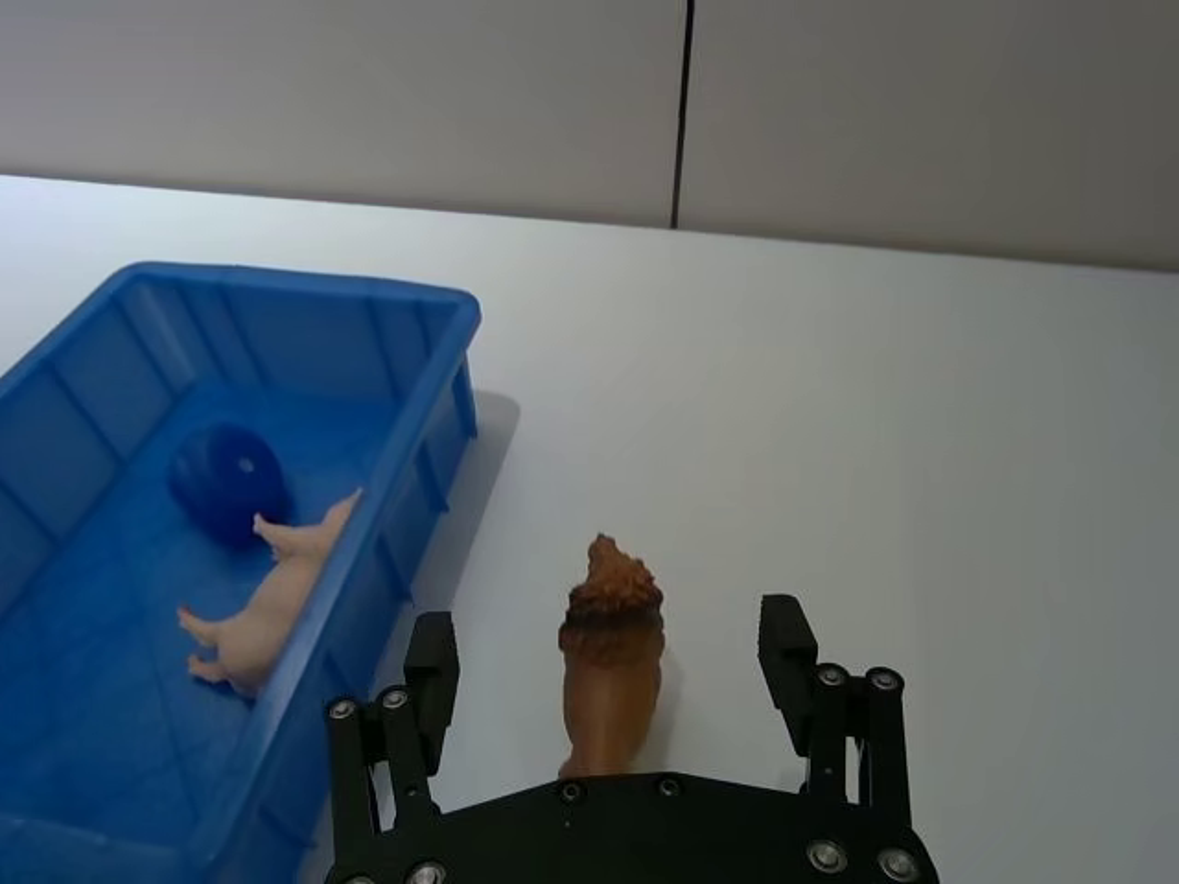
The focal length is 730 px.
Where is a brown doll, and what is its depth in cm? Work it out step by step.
Location: (612, 630)
Edges: (564, 655), (660, 655)
Size in the image = 660 - 564 = 96 px
Real size: about 3.0 cm
Depth = focal length * real size / size in the image = 730 * 3.0 / 96 = 22.8 cm
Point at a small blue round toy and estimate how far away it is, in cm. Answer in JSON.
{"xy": [223, 474], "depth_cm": 29.1}
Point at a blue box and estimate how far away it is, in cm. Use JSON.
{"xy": [144, 774], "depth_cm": 25.0}
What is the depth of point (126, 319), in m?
0.333
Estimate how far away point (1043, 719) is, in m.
0.261
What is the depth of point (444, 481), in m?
0.326
